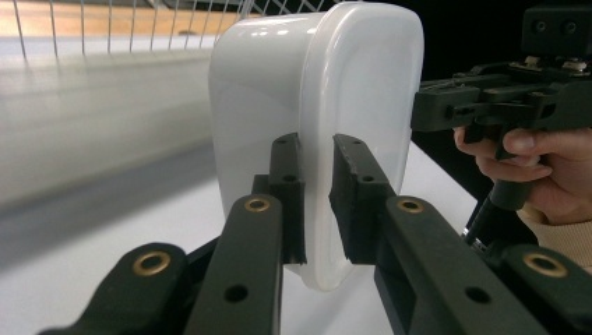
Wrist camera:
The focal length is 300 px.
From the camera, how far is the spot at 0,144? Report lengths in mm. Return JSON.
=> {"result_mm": 244}
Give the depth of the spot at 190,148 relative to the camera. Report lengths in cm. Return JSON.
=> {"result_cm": 33.1}
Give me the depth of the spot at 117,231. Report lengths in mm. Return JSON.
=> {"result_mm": 253}
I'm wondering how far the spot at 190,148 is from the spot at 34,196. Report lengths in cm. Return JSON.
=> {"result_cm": 13.9}
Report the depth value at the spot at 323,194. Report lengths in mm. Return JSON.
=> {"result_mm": 125}
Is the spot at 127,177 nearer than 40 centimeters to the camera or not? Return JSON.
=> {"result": true}
